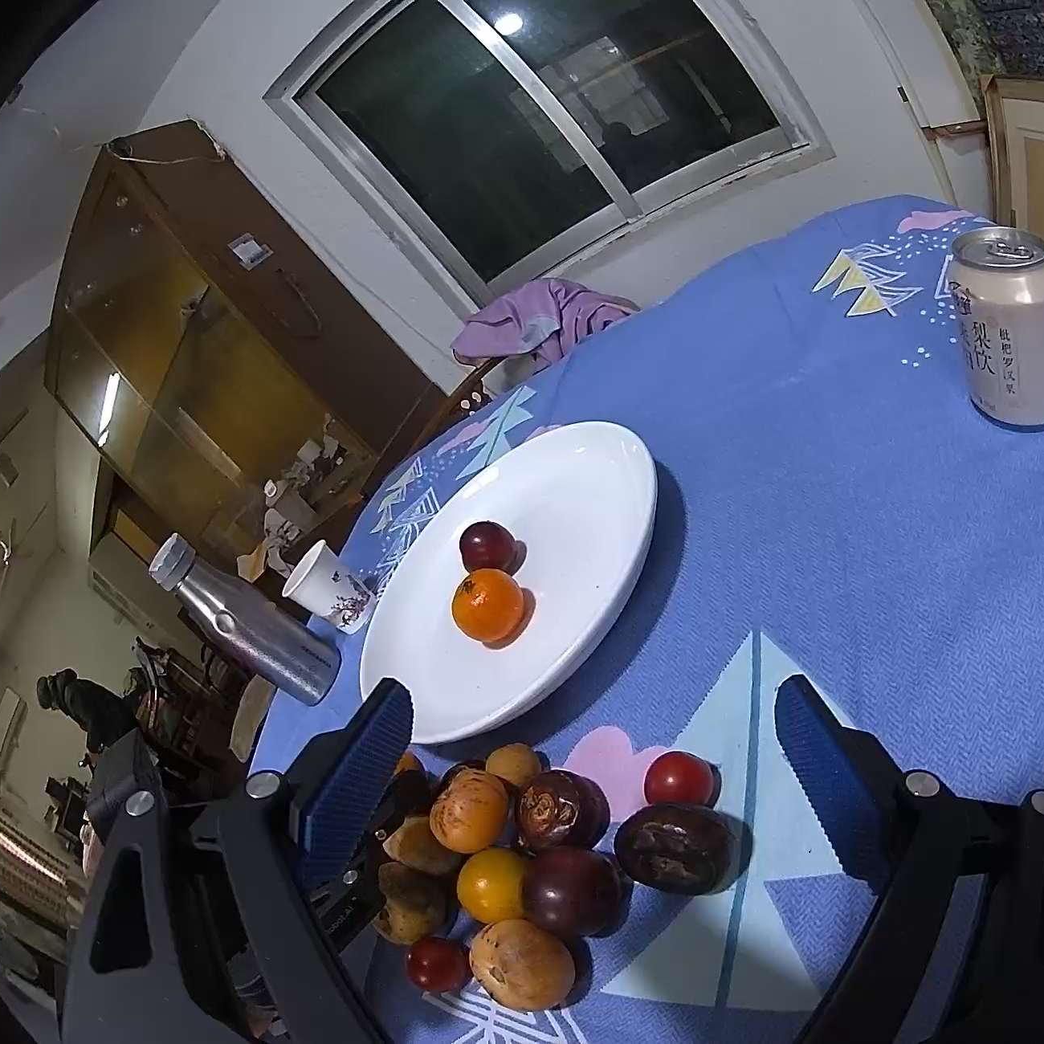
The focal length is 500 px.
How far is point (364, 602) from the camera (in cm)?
46.7
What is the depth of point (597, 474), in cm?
34.5
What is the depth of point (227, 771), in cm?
238.8
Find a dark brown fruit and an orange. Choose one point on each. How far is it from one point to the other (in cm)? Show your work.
Dark brown fruit: pixel (666, 846), depth ≈ 14.2 cm
Orange: pixel (487, 607), depth ≈ 28.3 cm
Offset across the image ≈ 10.8 cm
Depth offset = 28.3 - 14.2 = 14.1 cm
Straight-line distance = √(offset across the image² + depth offset²) = √(10.8² + 14.1²) = 17.8 cm
